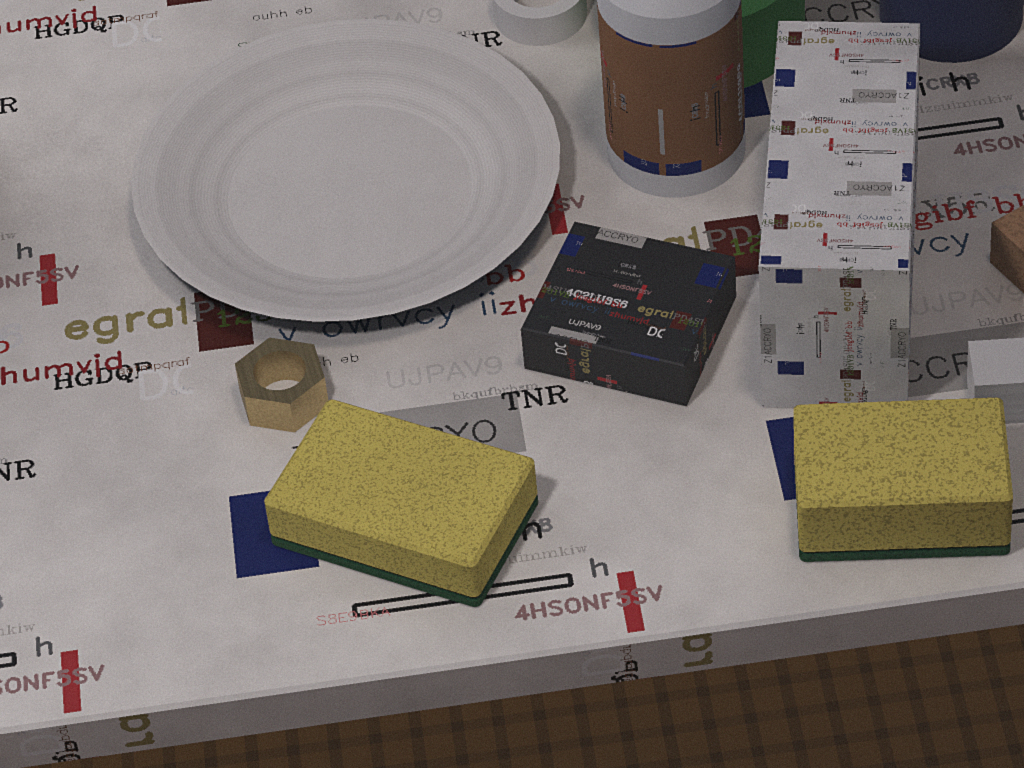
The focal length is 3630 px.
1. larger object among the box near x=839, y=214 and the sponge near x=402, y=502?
the box
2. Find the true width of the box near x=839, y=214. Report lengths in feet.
~0.2 feet
